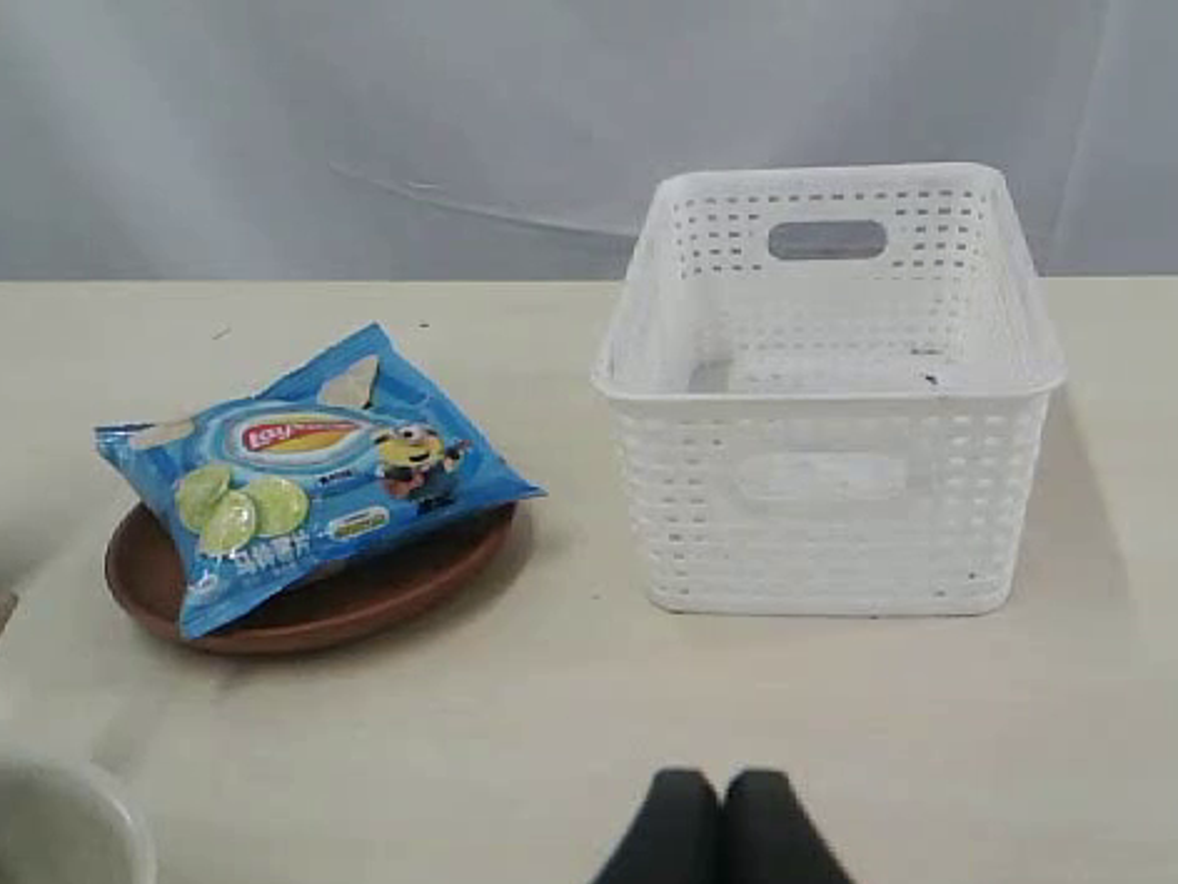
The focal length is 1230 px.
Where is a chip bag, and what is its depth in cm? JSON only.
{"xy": [280, 485], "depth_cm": 42.6}
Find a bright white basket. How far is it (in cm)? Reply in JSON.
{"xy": [829, 368], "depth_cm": 57.9}
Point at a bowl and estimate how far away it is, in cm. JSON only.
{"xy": [21, 862], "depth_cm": 32.2}
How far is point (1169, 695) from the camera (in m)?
0.386
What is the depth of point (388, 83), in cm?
101.4
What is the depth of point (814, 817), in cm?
35.4
